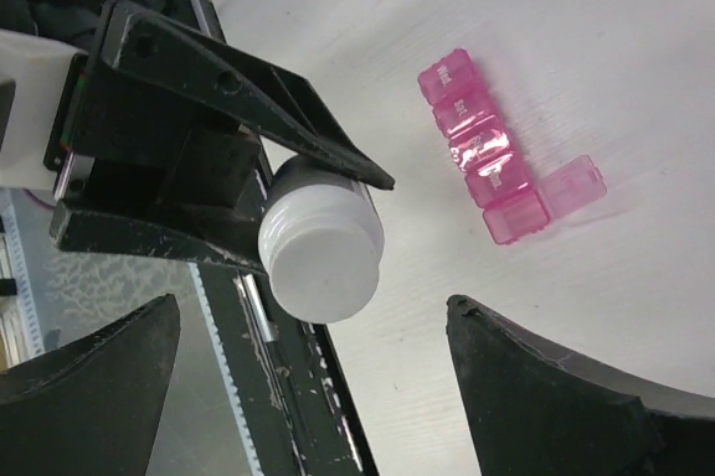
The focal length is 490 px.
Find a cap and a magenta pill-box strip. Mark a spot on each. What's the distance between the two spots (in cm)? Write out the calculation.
Cap: at (318, 255), depth ~ 16.6 cm
Magenta pill-box strip: at (485, 150), depth ~ 33.1 cm
Gap across the image ~ 13.5 cm
Depth gap = 33.1 - 16.6 = 16.5 cm
Distance = sqrt(gap across the image**2 + depth gap**2) = sqrt(13.5**2 + 16.5**2) = 21.3 cm
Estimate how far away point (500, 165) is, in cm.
32.6
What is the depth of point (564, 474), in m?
0.081
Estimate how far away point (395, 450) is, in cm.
39.5
